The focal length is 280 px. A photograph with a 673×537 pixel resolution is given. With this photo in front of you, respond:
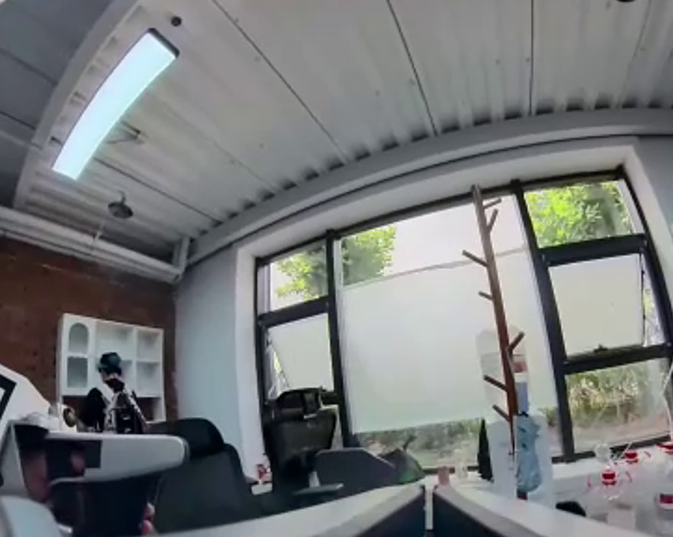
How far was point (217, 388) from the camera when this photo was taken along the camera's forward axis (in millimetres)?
2659

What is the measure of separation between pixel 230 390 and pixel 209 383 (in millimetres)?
341

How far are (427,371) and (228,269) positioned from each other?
2257 millimetres

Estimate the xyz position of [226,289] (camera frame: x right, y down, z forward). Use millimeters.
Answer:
(-1126, 185, 2975)

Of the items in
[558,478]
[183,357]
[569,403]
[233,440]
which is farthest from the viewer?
[183,357]

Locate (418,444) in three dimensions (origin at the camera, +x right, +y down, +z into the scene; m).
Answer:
(0.568, 1.330, 1.792)

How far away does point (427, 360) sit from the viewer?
1.979 metres

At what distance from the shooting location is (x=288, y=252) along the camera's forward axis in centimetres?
309.6

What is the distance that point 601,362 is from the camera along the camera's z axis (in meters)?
1.261

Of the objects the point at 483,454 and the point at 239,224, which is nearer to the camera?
the point at 483,454

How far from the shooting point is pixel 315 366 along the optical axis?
2.526 m

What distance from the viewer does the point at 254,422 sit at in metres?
2.482

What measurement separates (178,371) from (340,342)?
2.102 m

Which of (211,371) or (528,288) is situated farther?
(211,371)

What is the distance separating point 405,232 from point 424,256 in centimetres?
30.3

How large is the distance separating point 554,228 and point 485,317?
0.935 meters

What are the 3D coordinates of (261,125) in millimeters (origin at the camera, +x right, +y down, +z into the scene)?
(-561, -1023, 2096)

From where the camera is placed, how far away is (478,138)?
192.6 centimetres

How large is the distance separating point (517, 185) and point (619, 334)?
4.681 ft

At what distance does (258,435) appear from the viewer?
2451 millimetres

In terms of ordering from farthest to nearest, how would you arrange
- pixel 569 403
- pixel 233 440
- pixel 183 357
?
pixel 183 357 → pixel 233 440 → pixel 569 403

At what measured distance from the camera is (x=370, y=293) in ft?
8.012

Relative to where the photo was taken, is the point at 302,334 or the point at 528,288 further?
the point at 302,334
